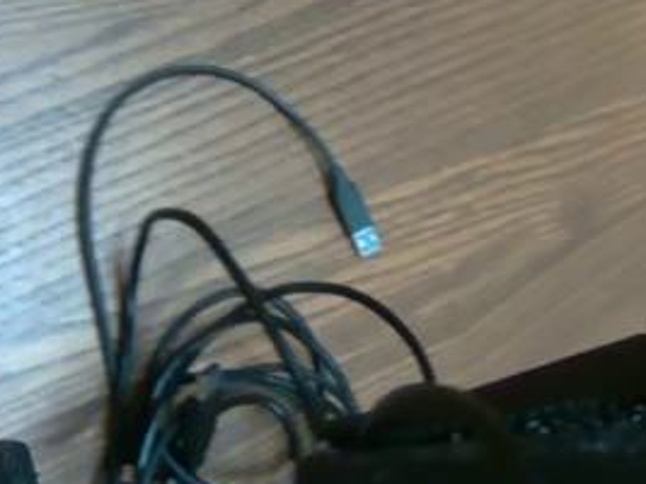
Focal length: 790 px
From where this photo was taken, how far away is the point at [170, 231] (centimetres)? It's roughly 37.7 centimetres from the lens.
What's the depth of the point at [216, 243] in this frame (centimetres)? 38.5 centimetres or so.
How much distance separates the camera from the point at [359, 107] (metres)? Depth: 0.434 metres.
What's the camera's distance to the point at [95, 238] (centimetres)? The point at [95, 238] sits about 36.1 centimetres away.
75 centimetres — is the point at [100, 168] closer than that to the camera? Yes.
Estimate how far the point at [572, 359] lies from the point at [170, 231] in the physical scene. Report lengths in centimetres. Around 24.9 centimetres.
